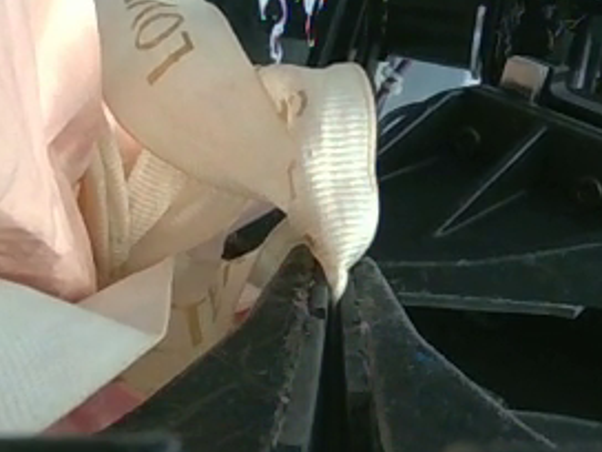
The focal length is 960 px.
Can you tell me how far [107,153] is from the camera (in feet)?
0.610

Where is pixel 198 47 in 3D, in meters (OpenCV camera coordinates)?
(-0.020, -0.035, 0.186)

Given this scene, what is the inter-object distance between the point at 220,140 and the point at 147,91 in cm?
2.4

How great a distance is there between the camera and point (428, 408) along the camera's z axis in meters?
0.083

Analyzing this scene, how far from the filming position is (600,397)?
7.83 inches

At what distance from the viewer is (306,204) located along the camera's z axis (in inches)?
5.43

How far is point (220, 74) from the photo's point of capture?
0.177m

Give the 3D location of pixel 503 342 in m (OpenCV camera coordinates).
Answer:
(0.044, 0.025, 0.207)

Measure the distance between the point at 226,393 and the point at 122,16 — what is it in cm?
12.8

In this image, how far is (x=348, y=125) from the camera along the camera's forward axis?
0.475 ft

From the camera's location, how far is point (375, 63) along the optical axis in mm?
527

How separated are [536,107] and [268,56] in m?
0.194

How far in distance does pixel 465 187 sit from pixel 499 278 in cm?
2.7

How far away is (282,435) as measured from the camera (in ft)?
0.253

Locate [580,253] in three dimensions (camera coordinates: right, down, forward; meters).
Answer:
(0.053, 0.005, 0.178)

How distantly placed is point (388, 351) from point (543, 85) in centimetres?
13.8

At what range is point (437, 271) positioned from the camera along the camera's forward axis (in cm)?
17.3

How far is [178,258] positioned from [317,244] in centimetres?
4.7
